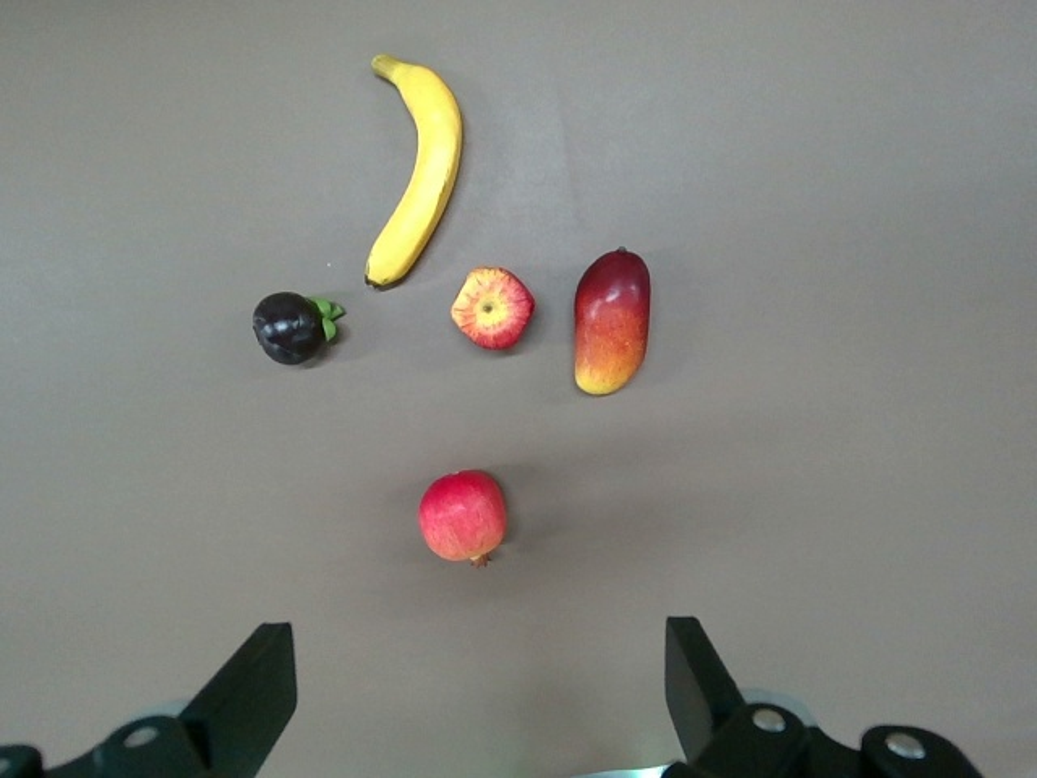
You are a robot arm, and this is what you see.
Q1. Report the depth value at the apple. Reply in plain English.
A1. Depth: 50.4 centimetres.

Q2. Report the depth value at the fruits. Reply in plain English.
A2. Depth: 53.2 centimetres.

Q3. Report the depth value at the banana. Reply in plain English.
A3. Depth: 50.8 centimetres.

